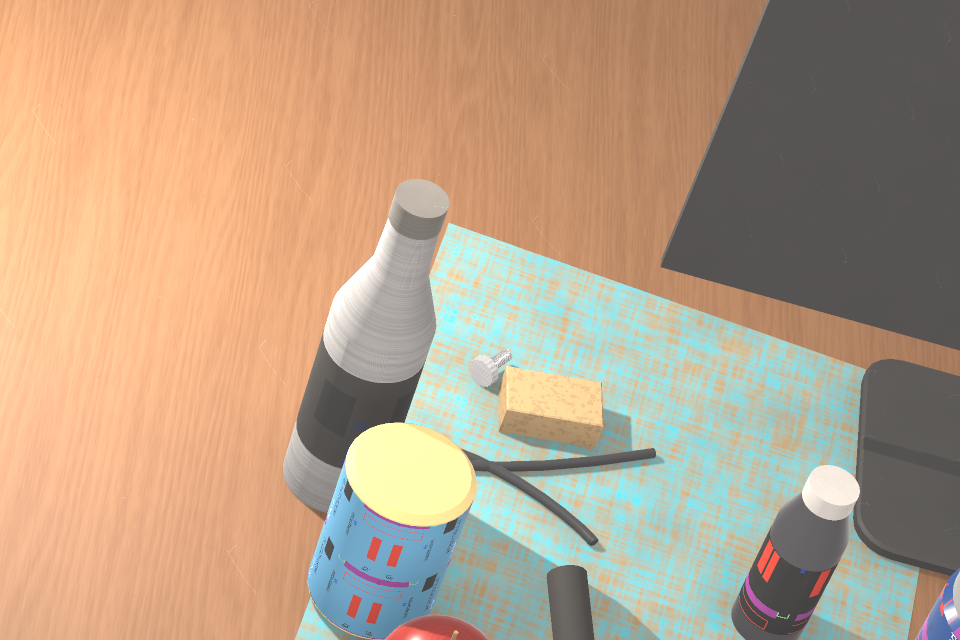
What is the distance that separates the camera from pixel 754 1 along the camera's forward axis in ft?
7.34

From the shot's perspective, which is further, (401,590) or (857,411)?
(857,411)

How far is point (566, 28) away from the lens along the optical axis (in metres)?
2.16

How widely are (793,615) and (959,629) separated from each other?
0.12 metres

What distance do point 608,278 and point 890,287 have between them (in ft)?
0.74

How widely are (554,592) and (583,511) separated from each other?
0.692 ft

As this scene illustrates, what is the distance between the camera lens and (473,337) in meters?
1.93

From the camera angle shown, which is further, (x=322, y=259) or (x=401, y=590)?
(x=322, y=259)

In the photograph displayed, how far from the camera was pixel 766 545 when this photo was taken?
1.77 metres

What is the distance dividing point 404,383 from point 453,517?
0.09 meters

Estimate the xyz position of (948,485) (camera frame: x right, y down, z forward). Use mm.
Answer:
(293, 104, 1925)

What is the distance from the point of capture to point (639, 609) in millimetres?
1804

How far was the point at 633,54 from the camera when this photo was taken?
2.16m

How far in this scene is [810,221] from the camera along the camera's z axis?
71.21 inches

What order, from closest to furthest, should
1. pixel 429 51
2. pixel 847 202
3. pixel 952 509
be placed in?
pixel 847 202
pixel 952 509
pixel 429 51

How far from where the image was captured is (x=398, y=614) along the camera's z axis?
172.1cm

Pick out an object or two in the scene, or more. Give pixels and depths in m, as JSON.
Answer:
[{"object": "box", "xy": [550, 407], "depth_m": 1.870}]

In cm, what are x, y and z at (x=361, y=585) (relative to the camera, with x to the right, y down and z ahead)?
(-6.6, 14.7, 170.4)
